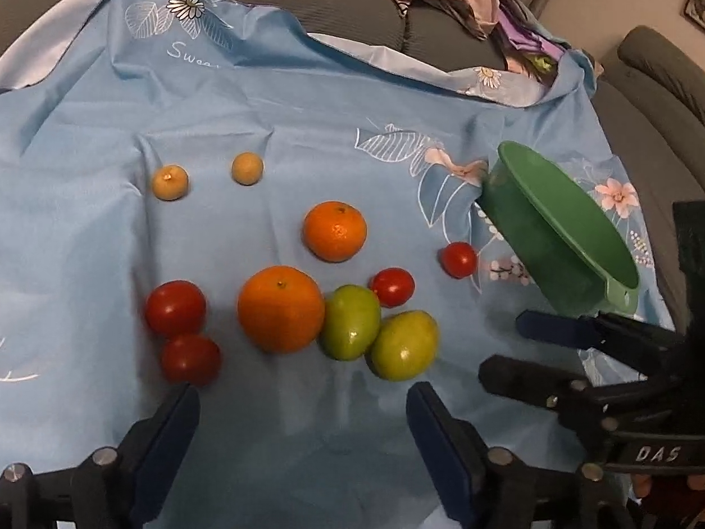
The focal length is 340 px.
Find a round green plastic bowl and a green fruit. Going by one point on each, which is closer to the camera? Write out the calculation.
Round green plastic bowl: at (574, 253), depth ~ 20.3 cm
Green fruit: at (405, 347), depth ~ 17.5 cm
Depths: 17.5 < 20.3
Closer to the camera: green fruit
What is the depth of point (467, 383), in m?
0.20
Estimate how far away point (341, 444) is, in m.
0.16
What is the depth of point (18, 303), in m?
0.15
